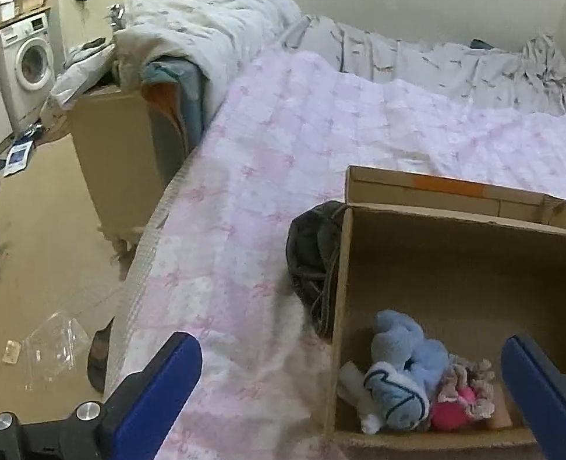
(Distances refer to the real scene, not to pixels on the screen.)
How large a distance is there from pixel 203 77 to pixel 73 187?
4.262 feet

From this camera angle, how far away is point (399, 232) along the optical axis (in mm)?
304

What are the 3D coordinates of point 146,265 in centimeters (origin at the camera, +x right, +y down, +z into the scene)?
(-18.1, 4.5, 44.6)

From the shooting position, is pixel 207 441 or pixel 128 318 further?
pixel 128 318

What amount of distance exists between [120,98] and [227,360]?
64.7 centimetres

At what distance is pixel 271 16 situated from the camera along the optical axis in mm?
1003

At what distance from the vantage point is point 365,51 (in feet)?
3.34

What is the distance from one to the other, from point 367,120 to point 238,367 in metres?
0.61

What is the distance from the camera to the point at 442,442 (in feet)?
0.68

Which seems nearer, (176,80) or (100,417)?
(100,417)

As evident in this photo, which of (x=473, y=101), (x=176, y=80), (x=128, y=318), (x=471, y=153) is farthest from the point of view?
(x=473, y=101)

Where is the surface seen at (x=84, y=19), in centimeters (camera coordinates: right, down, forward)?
(-185.6, -179.3, 240.9)

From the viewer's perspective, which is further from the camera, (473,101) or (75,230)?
(75,230)

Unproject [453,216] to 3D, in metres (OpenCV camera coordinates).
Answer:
(0.139, -0.011, 0.270)

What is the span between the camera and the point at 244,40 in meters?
0.74

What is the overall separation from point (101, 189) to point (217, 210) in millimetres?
654

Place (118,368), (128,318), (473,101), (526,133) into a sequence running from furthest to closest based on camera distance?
(473,101) → (526,133) → (128,318) → (118,368)

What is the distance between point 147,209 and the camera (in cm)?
94.4

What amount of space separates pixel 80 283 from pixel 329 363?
103.8 cm

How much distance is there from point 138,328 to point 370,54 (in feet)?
3.32

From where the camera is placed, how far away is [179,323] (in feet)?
1.21

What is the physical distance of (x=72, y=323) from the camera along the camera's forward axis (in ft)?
3.13

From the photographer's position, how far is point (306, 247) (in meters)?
0.40
